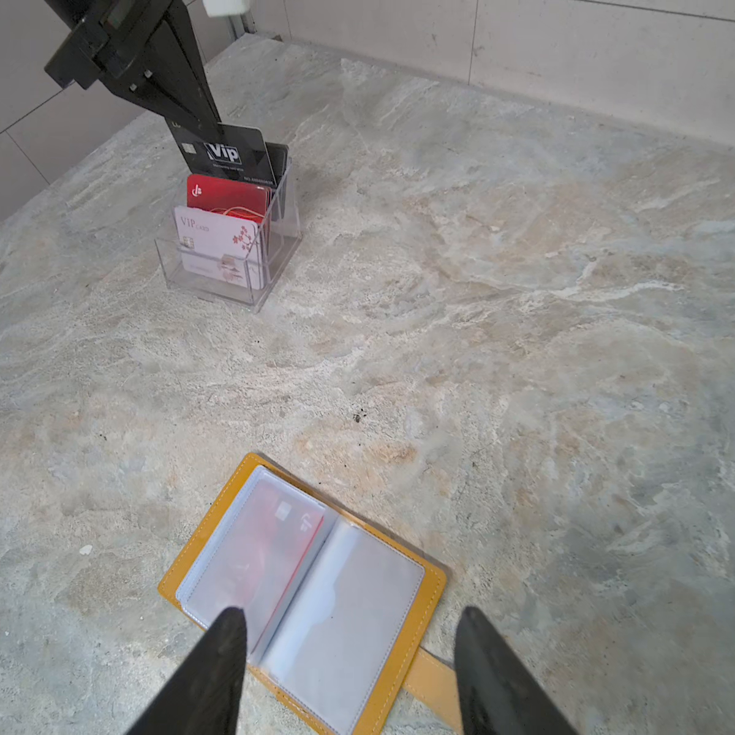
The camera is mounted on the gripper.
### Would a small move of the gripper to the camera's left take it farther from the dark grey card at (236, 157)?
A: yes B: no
B

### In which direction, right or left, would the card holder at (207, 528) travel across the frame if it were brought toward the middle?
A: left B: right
B

